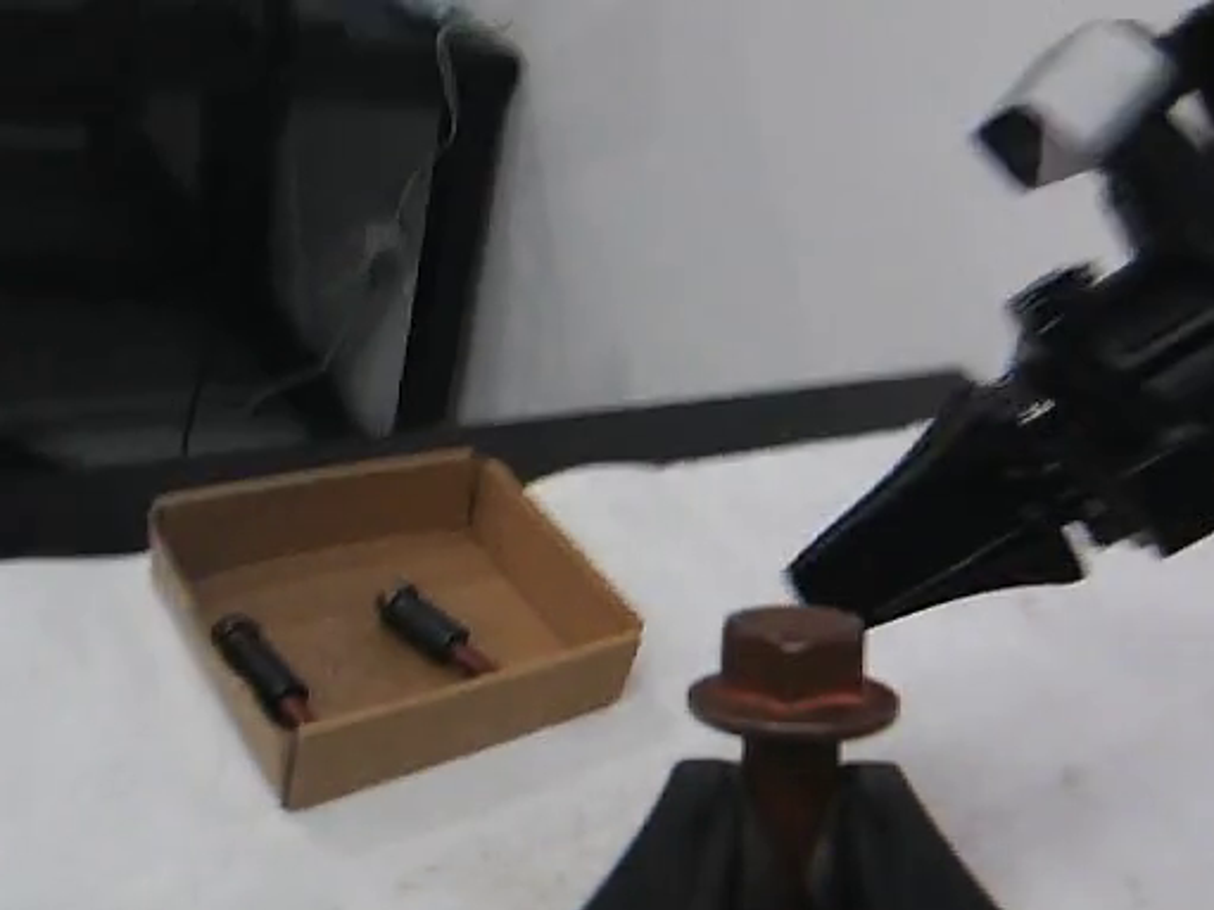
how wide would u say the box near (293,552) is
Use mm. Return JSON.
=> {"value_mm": 166}
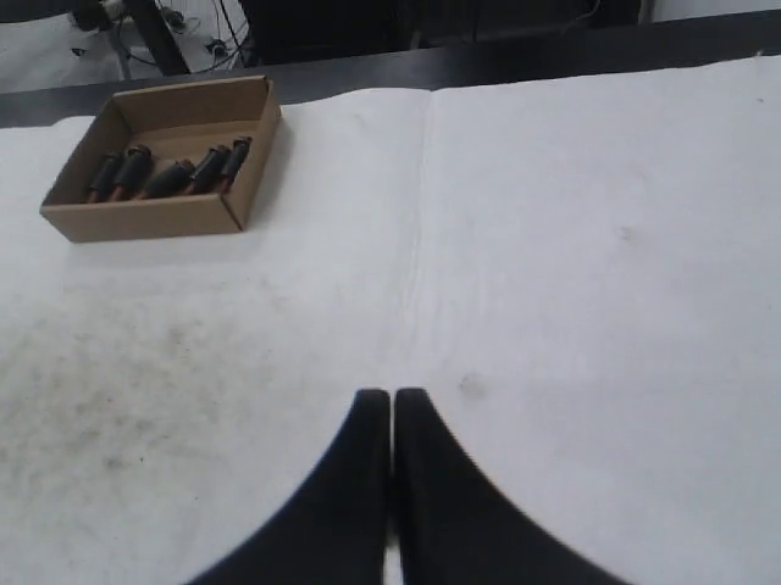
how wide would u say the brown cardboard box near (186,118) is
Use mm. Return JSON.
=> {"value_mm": 168}
